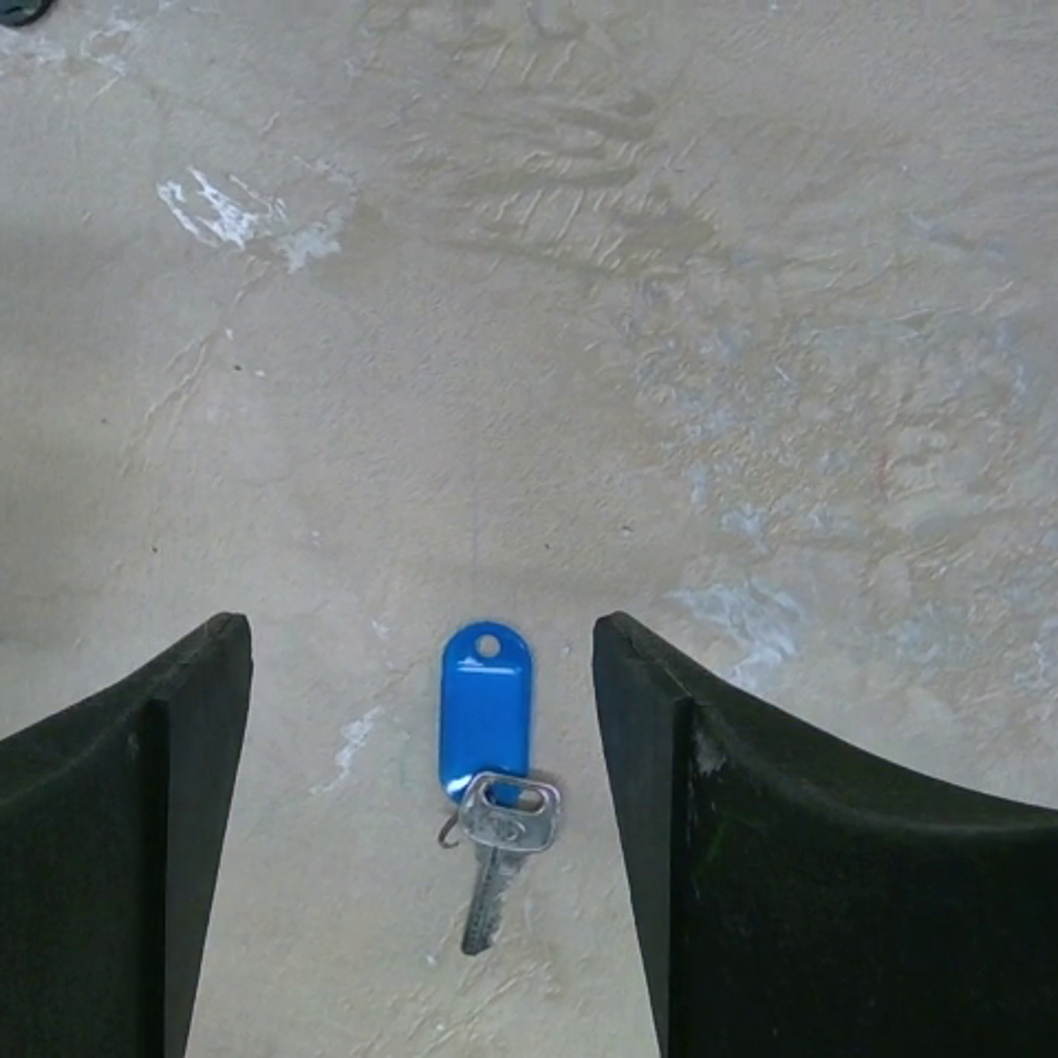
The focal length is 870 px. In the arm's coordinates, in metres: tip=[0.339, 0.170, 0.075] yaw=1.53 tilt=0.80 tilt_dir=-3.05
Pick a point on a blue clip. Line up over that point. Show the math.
Blue clip: pixel (488, 662)
Going straight down, the gripper lands at: (456, 579)
Error right in the picture ≈ 0.008 m
Error up in the picture ≈ -0.020 m
Picture right, in the arm's axes = (cos(yaw), sin(yaw)) = (cos(1.53), sin(1.53)) = (0.041, 0.999)
Picture up, in the arm's axes = (-sin(yaw), cos(yaw)) = (-0.999, 0.041)
Move = error right * picture right + error up * picture up = 0.008 * (0.041, 0.999) + (-0.020) * (-0.999, 0.041) = (0.020, 0.007) m
New position = tip + move = (0.339, 0.170) + (0.020, 0.007) = (0.359, 0.177) m
Distance to move = sqrt(0.020^2 + 0.007^2) = 0.021 m
Already lined up (within 0.02 m)? 0.021 >= 0.02, so no
